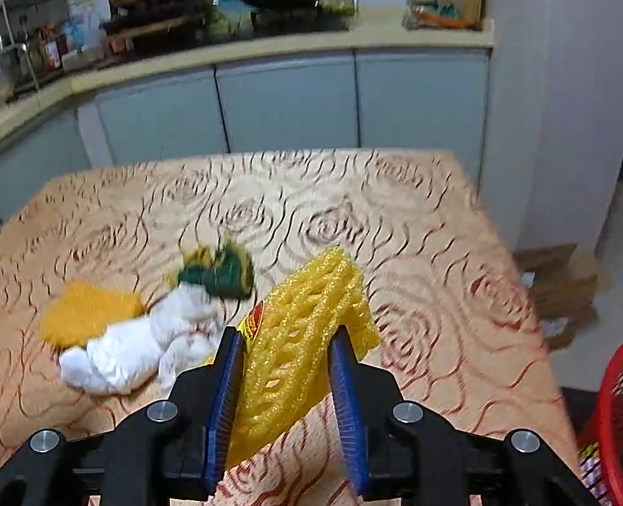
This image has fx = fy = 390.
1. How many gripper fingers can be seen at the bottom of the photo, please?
There are two gripper fingers.
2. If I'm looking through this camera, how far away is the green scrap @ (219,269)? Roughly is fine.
12 inches
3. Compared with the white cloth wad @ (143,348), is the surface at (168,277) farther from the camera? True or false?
true
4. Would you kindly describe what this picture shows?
A black and blue gripper holds a yellow netted item over a table with a patterned cloth, where white, orange-yellow and green crumpled items lie, with a kitchen counter behind.
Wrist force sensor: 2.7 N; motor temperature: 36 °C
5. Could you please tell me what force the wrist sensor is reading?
2.7 N
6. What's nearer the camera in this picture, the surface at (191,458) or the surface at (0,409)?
the surface at (191,458)
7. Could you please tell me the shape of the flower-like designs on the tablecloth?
Swirling rose shapes
